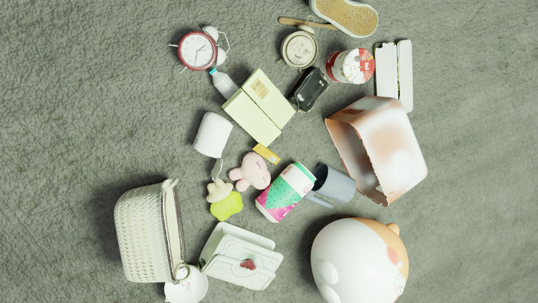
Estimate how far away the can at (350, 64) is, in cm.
100.6
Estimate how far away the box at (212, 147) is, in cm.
97.1
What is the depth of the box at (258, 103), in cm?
98.0
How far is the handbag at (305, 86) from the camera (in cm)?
102.5
